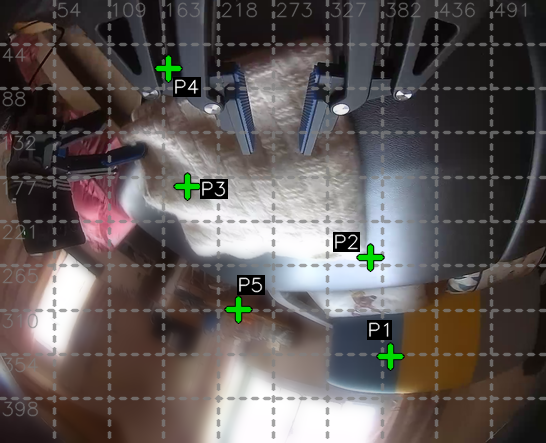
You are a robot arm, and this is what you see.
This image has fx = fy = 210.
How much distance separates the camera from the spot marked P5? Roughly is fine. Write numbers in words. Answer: one thousand one hundred one millimetres
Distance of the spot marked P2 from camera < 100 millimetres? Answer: no
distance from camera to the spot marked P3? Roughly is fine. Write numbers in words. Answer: two hundred eleven millimetres
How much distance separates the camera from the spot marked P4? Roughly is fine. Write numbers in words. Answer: sixty-two millimetres
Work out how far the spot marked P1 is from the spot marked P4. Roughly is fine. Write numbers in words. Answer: one thousand ninety-nine millimetres
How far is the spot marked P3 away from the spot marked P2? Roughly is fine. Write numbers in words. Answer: three hundred twenty-four millimetres
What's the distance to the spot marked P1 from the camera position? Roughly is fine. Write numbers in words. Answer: six hundred sixty millimetres
